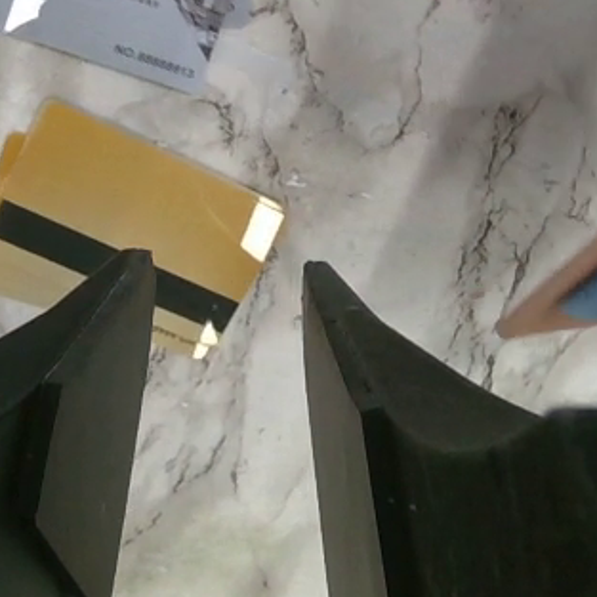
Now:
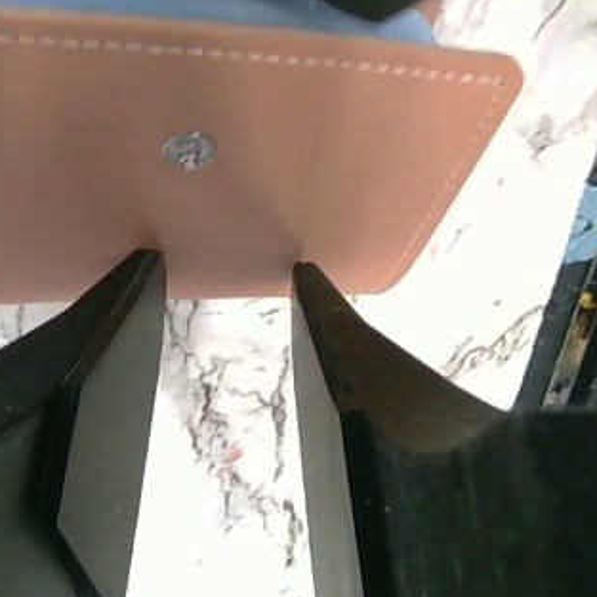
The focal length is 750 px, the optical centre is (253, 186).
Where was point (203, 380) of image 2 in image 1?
[487, 218]
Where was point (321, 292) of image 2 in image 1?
on the gripper
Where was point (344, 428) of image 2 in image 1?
on the gripper
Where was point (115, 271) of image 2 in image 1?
on the gripper
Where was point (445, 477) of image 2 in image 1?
on the gripper
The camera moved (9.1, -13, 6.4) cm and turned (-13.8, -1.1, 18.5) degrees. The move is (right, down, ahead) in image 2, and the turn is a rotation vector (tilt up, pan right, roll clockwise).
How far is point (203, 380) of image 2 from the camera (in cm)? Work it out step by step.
Match in image 1: (487, 218)
Lens distortion: small
Corrected for the turn = (487, 218) rotated by (13.8, 1.1, -18.5) degrees = (479, -44)
Shift in y = -44 - 380 = -424 px
Pixels from centre = -44 - 186 = -230 px
Depth = (focal length · move down - pixels from centre · move ahead) / shift = (750 · (-13) - (-230) · 6.4) / (-424) = (-9750 - (-1472)) / (-424) = -8278 / (-424) = 19.5 cm
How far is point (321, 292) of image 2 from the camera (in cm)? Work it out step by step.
Match in image 1: it moves with the camera, so can't triangulate
Depth ≈ 12.1 cm
